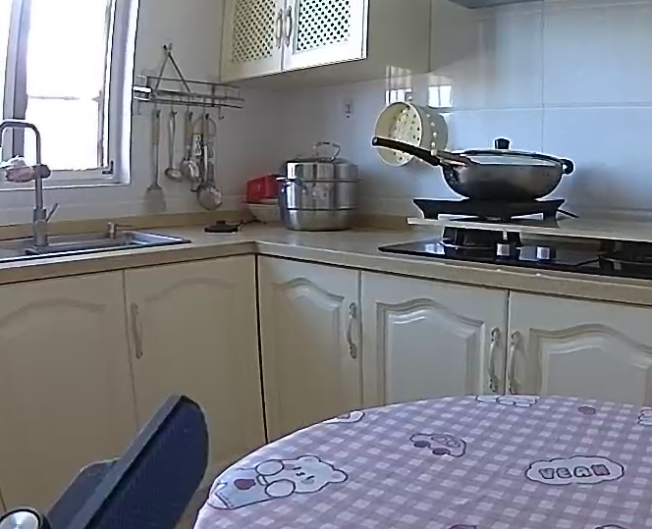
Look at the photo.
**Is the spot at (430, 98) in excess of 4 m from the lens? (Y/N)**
N

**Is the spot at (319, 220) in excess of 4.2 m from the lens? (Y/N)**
N

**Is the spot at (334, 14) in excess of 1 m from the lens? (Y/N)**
Y

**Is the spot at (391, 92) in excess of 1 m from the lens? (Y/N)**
Y

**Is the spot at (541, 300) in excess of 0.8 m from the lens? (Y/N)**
Y

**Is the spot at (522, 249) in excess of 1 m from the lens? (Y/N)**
Y

